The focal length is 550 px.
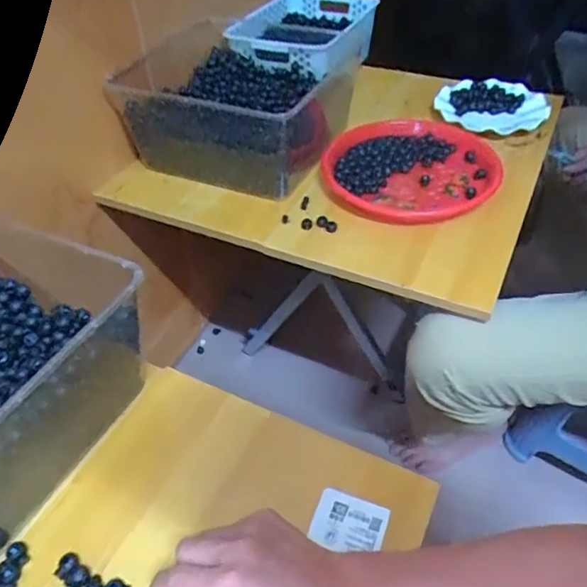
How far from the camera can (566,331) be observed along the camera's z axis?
2.195 feet

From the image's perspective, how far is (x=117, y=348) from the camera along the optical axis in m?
0.508

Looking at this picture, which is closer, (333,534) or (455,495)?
(333,534)

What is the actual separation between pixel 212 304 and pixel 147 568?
76.3cm

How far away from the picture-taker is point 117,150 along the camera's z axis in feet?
2.766

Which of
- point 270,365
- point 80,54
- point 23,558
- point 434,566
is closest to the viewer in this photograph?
point 434,566

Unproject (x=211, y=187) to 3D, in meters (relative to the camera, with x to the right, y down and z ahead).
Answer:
(-0.119, -0.155, 0.799)

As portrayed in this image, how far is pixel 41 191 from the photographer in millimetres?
798

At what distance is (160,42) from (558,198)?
0.701 m

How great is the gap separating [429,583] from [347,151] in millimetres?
625

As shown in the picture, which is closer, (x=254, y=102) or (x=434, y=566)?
(x=434, y=566)

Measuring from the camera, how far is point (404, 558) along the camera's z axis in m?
0.402

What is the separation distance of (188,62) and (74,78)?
0.761ft

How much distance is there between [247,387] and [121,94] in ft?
2.265

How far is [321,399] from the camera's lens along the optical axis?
1.219 m

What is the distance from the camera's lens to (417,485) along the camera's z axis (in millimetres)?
485

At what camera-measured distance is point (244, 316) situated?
116.9 centimetres

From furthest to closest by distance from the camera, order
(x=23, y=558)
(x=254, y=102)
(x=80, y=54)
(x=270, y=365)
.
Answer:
(x=270, y=365)
(x=254, y=102)
(x=80, y=54)
(x=23, y=558)

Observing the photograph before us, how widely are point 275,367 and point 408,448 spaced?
34.7 centimetres

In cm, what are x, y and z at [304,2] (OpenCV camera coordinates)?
(2.1, -58.7, 110.2)

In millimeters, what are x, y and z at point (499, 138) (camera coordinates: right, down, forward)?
(326, -246, 865)

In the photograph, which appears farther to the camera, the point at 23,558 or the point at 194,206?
the point at 194,206

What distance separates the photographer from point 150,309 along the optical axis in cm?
120.0
